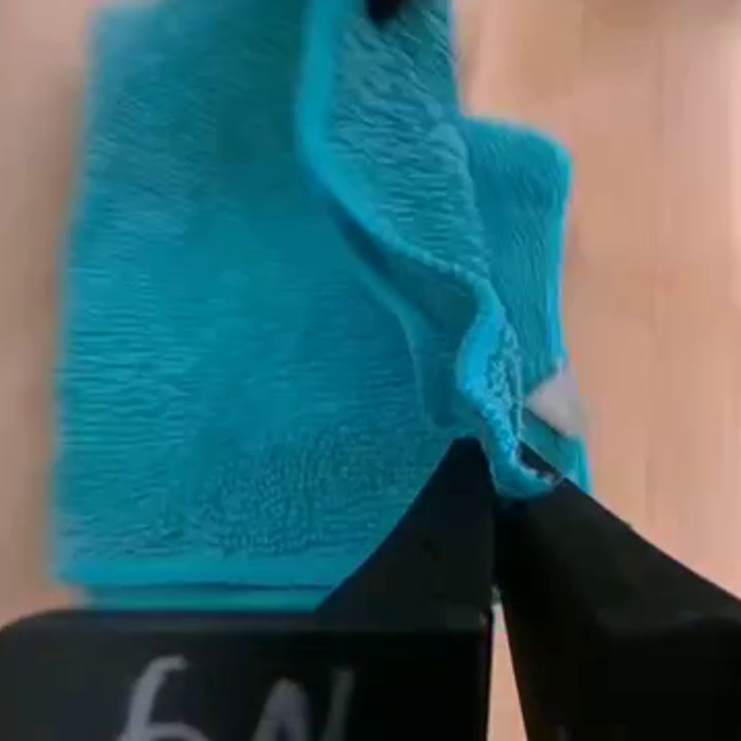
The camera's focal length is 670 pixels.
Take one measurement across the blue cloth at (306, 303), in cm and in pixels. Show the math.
Actual span ≈ 15.3 cm
Endpoints: (64, 303), (558, 303)
Apparent span = 558 - 64 = 494 px
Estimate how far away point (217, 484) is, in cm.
16.9
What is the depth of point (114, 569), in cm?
15.8
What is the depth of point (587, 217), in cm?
27.4
